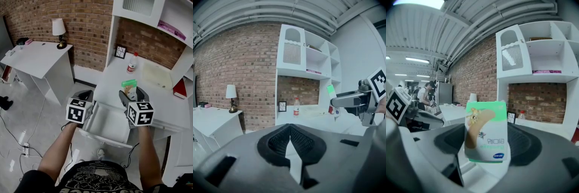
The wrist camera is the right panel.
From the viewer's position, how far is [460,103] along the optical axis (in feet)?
5.692

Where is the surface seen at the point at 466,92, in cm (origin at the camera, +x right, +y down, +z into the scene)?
(-42.6, -9.5, 148.3)

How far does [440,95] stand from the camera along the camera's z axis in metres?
1.840

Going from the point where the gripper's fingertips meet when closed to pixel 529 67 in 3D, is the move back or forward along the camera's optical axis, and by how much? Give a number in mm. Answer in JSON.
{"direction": "forward", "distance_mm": 207}

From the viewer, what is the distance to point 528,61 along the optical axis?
31.2 centimetres

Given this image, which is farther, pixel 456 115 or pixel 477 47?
pixel 477 47

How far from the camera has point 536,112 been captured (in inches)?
19.51

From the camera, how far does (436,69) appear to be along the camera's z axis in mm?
2966

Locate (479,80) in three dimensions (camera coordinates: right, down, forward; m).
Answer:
(-0.067, -0.341, 1.152)

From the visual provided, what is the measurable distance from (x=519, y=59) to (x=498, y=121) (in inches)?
20.63

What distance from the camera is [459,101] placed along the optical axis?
5.838ft

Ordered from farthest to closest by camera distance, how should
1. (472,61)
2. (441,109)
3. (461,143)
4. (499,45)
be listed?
(472,61)
(441,109)
(499,45)
(461,143)

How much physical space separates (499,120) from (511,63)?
50.7cm

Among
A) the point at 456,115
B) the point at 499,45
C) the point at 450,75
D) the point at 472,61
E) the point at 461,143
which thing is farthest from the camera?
the point at 450,75

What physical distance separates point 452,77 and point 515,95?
268.1cm

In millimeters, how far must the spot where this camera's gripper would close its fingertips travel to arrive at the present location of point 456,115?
971

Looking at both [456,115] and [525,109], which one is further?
[456,115]

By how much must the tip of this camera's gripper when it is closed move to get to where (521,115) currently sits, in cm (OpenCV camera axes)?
(32.1, 10.4, 28.4)

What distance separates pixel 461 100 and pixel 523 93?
1.557 m

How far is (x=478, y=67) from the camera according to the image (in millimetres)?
1164

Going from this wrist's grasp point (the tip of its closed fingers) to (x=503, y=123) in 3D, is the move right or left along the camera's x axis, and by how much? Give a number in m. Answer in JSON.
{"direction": "right", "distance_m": 0.035}

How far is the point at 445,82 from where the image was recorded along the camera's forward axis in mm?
2000

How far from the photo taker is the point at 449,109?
3.976 ft

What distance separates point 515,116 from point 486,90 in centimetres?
62.8

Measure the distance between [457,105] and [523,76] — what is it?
5.586 ft

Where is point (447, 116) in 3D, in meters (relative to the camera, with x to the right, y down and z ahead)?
(-0.587, 0.322, 0.840)

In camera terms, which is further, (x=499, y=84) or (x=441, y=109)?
(x=441, y=109)
